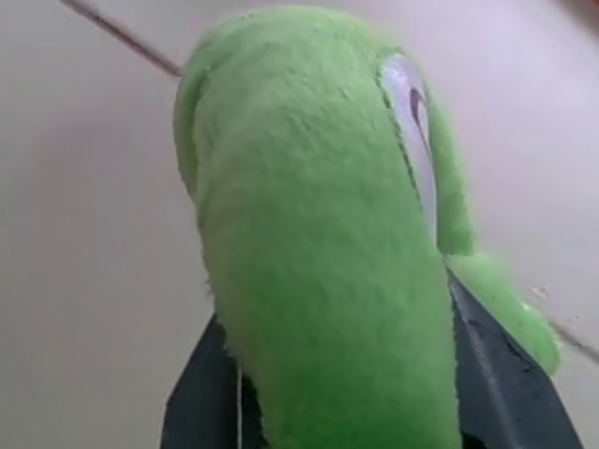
If I'm looking through this camera, how far away is the spot at column 276, row 115? Answer in mm. Just the number. 70
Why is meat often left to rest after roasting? Resting helps the meat hold on to its juices when it is cut.
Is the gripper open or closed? It looks open, with its dark fingers spread apart on either side.
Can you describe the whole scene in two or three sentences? A fuzzy light green item that looks like a plush toy fills the middle of the view, with a shiny white oval patch on one side. Dark gripper parts show at the bottom on both sides of it. The surface behind is pale and smooth, with thin dark lines like the joints between tiles.
At what distance from the camera does the green toy at pixel column 332, row 292 appear? Answer in mm. Just the number. 62
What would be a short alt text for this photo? Fuzzy green plush at a robot gripper
